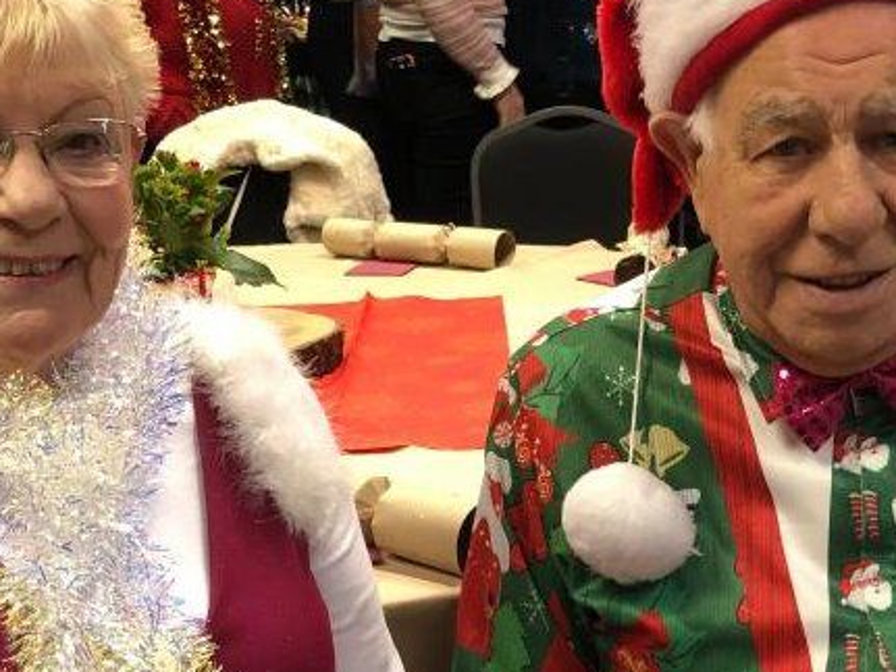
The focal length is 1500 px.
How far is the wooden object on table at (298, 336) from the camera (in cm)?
210.0
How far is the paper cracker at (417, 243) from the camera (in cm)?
282.6
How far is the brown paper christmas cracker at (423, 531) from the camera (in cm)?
150.9
